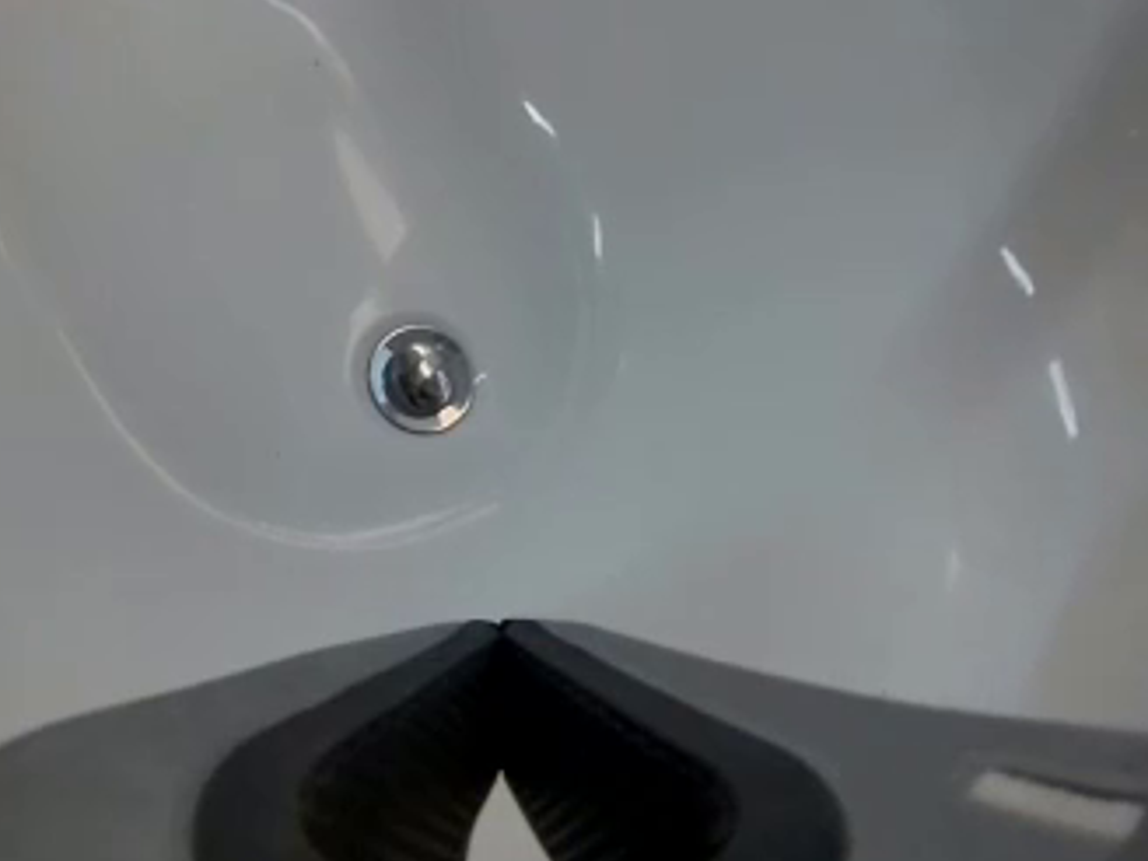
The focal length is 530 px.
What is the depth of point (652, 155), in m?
0.325
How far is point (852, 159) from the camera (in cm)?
29.0
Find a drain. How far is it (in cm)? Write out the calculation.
Location: (418, 379)
Edge pixels: (369, 379), (474, 379)
Apparent size = 474 - 369 = 105 px
Actual size ~ 6.5 cm
Distance = focal length * actual size / apparent size = 530 * 6.5 / 105 = 32.8 cm
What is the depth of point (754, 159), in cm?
30.7
